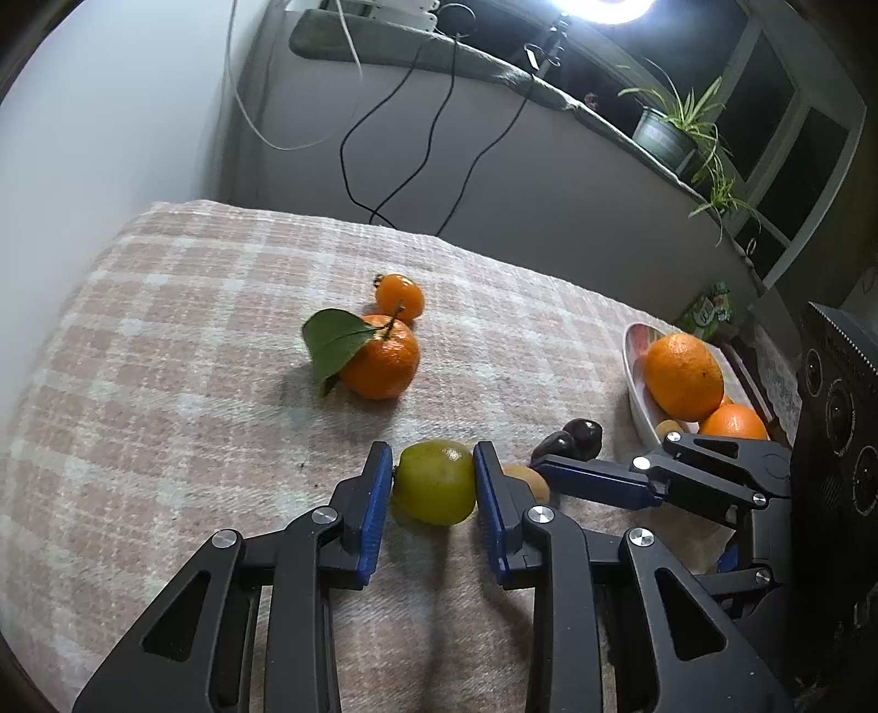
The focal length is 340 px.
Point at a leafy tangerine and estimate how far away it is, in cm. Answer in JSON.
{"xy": [381, 357], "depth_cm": 13.6}
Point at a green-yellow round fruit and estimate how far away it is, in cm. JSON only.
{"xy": [434, 481], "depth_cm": 11.2}
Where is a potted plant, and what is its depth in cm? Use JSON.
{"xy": [666, 134], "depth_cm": 46.0}
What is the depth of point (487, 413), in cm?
17.3
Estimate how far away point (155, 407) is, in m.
0.106
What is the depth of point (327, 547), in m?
0.072
